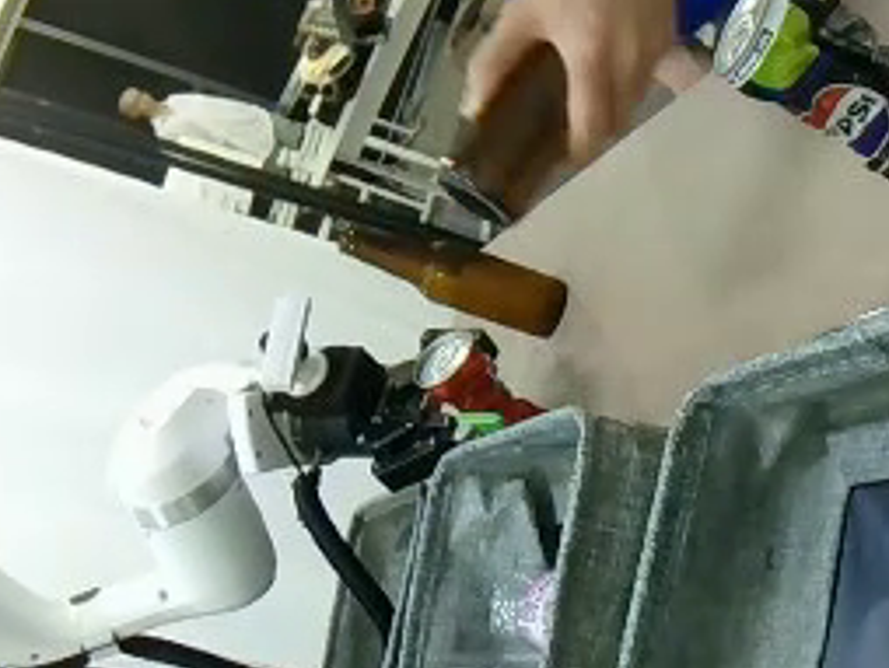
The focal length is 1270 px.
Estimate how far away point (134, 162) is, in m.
2.44
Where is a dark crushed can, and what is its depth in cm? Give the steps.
Location: (862, 92)
Opposite edges: (829, 134), (884, 44)
Size in the image = √((884 - 829)² + (134 - 44)²) = 105 px
Real size ≈ 4.8 cm
Depth = focal length × real size / size in the image = 1270 × 4.8 / 105 = 58.1 cm
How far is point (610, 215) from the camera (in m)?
1.02
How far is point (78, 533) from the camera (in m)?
2.04
